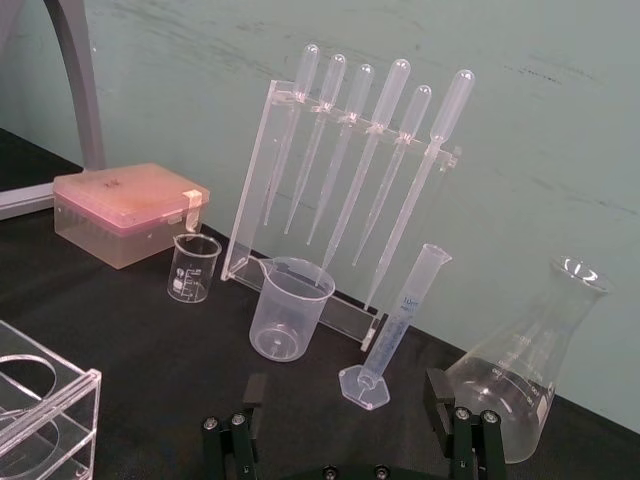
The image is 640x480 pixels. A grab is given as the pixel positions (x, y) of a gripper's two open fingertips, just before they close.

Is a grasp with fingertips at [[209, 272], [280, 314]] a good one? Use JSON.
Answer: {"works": false, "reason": "finger_hits_object"}

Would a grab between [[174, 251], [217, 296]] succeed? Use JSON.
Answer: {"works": true}

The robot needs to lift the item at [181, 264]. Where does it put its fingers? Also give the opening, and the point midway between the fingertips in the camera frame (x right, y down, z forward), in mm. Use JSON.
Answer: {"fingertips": [[164, 256], [222, 290]], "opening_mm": 64, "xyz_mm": [-114, 23, 342]}

